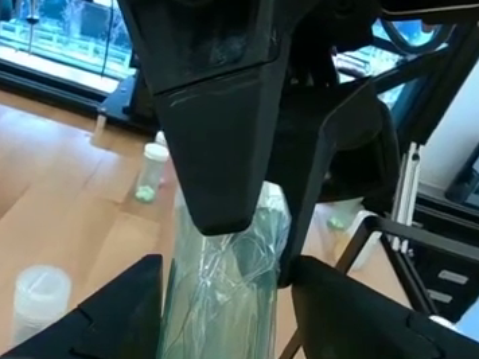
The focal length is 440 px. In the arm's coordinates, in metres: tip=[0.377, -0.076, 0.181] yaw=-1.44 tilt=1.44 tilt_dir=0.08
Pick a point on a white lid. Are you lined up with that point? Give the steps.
White lid: at (43, 284)
Going straight down, the gripper lands at: (230, 279)
Offset right in the picture ≈ -0.063 m
Offset up in the picture ≈ 0.121 m
Picture right, in the arm's axes = (cos(yaw), sin(yaw)) = (cos(-1.44), sin(-1.44)) = (0.130, -0.991)
Picture up, in the arm's axes = (-sin(yaw), cos(yaw)) = (0.991, 0.130)
Move = offset right × picture right + offset up × picture up = -0.063 × (0.130, -0.991) + 0.121 × (0.991, 0.130) = (0.112, 0.078) m
Goal = tip + move = (0.377, -0.076) + (0.112, 0.078) = (0.489, 0.002) m
Distance to move = √(0.112² + 0.078²) = 0.136 m
Lined up (within 0.02 m)? 0.136 ≥ 0.02, so no
